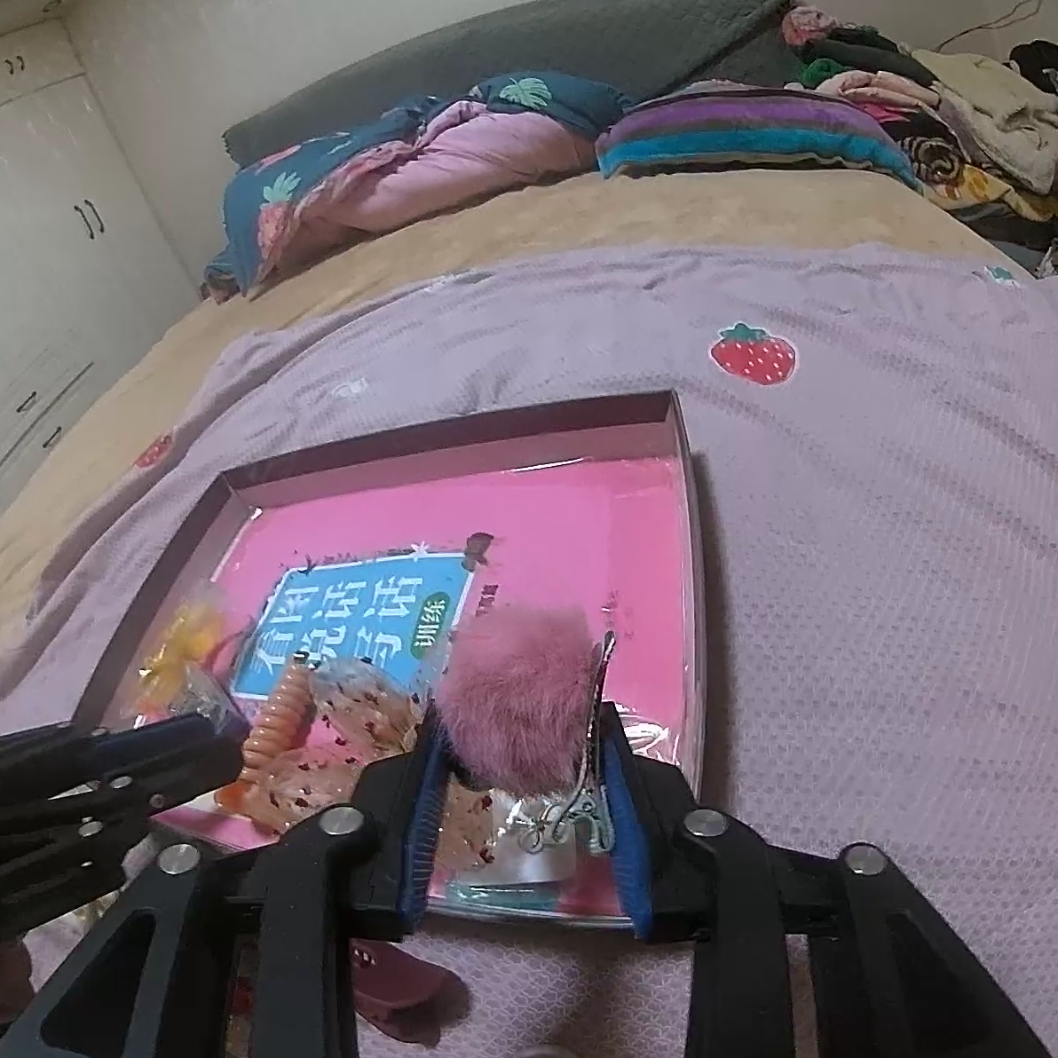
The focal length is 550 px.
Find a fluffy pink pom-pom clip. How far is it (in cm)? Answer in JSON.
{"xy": [516, 687], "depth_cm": 10.0}
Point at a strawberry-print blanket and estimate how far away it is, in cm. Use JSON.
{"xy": [969, 542], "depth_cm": 17.5}
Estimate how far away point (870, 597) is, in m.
0.179
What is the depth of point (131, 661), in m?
0.260
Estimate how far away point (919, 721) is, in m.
0.144
